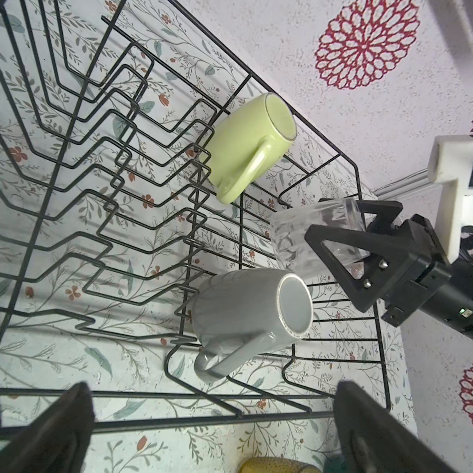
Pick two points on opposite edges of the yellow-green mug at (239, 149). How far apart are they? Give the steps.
Real size ≈ 11.7 cm
Endpoints: (208, 178), (287, 107)
Apparent size = √((287 − 208)² + (178 − 107)²) = 106 px
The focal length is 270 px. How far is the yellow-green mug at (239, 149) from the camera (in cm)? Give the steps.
Distance = focal length × real size / apparent size = 270 × 11.7 / 106 = 29.8 cm
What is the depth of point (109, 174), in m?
0.290
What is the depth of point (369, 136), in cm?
68.5
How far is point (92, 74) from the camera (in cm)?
30.7
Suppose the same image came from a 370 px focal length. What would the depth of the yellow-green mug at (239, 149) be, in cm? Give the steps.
Distance = focal length × real size / apparent size = 370 × 11.7 / 106 = 40.8 cm
